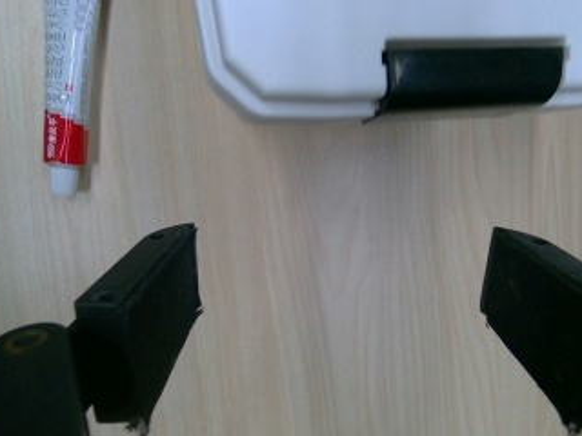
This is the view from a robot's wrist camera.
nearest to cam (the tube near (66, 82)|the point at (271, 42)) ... point at (271, 42)
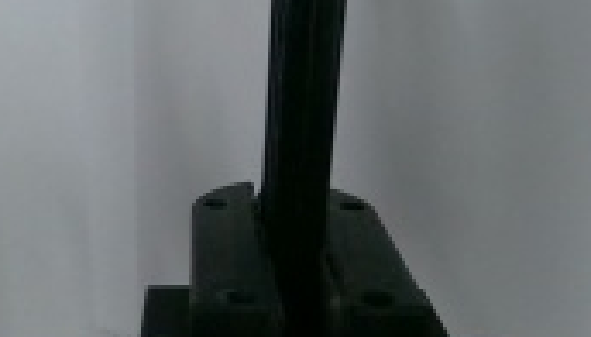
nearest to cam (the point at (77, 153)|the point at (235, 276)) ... point at (235, 276)
